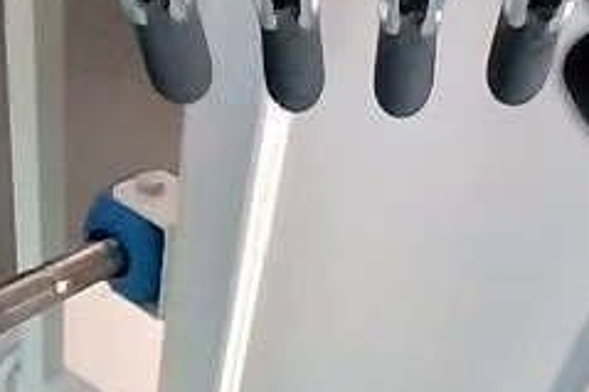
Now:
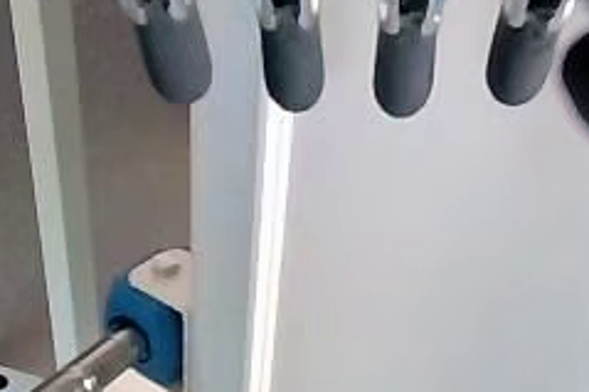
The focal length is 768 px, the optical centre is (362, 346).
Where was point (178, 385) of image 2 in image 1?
[153, 304]
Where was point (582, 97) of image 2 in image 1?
on the gripper
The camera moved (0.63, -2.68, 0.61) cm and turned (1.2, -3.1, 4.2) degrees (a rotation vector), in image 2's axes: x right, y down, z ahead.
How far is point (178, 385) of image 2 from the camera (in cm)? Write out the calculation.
Same point in image 1: (153, 304)
Lens distortion: small
Without the rotation = (153, 304) rotated by (-1.2, 3.1, -4.2) degrees = (195, 334)
Shift in y = 334 - 385 = -51 px
Pixels from centre = 334 - 346 = -12 px
Depth = (focal length * move down - pixels from centre * move ahead) / shift = (768 * (-2.68) - (-12) * 0.61) / (-51) = (-2058.24 - (-7.32)) / (-51) = -2050.92 / (-51) = 40.2 cm
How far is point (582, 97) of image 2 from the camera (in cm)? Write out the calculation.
Same point in image 1: it moves with the camera, so can't triangulate
Depth by eye ≈ 6.6 cm
